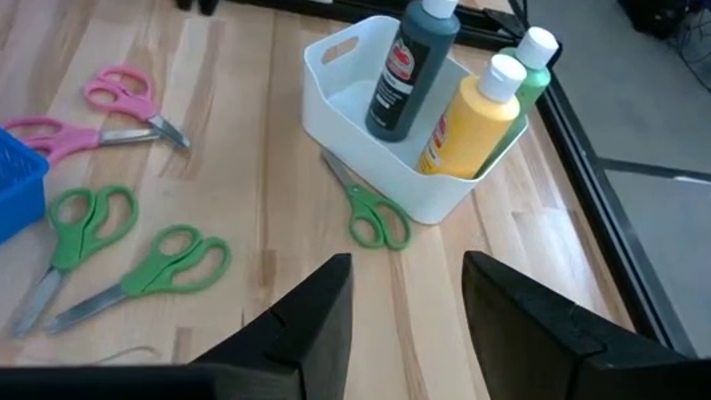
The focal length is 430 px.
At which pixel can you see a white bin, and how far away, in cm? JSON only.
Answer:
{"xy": [447, 195], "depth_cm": 36.8}

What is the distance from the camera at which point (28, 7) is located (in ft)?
1.479

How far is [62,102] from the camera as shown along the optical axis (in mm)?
393

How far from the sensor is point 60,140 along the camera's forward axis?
363 mm

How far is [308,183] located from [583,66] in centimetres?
263.4

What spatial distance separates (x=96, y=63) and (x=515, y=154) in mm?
453

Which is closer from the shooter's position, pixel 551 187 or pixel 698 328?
pixel 551 187

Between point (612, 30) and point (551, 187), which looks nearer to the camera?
point (551, 187)

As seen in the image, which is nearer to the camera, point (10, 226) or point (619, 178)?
point (10, 226)

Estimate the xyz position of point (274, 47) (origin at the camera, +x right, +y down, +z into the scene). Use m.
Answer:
(-0.094, -0.177, 0.512)

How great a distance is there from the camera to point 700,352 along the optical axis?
149.4cm

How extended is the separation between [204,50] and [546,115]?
1.396 ft

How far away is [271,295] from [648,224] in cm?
201.1

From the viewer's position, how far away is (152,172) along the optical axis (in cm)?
37.4

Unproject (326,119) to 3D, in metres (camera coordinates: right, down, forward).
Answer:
(-0.027, -0.075, 0.408)

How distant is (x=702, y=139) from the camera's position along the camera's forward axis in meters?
2.373

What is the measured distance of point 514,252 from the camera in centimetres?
42.2

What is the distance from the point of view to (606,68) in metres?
2.572
